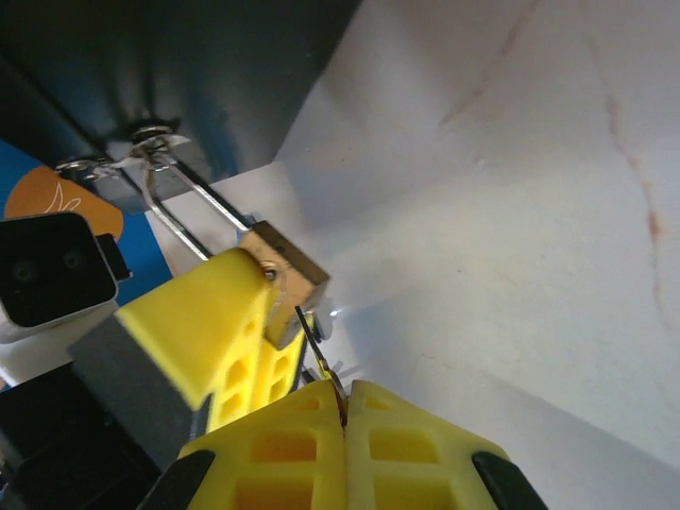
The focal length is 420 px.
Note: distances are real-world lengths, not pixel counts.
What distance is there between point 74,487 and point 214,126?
12.1 cm

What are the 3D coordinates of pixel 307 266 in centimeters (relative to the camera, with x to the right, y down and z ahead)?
(-0.8, 0.3, 11.4)

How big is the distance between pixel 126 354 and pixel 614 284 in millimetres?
115

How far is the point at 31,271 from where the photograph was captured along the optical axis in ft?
0.518

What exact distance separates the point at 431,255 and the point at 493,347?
0.028 metres

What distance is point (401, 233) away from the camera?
126mm

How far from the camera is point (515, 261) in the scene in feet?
0.271

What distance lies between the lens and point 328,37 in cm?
10.8

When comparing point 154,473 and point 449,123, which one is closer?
point 449,123

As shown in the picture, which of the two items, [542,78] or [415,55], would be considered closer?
[542,78]

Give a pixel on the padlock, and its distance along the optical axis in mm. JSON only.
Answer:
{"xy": [287, 282], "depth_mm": 113}

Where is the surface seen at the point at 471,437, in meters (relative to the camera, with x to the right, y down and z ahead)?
(0.022, 0.030, 0.068)

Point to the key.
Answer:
(323, 362)

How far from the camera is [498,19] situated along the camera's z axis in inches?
2.51

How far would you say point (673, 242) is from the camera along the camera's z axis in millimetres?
53

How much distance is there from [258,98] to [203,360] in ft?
0.270

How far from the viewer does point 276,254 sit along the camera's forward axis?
0.367 ft

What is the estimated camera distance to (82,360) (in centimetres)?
12.8

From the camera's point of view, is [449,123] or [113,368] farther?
[113,368]
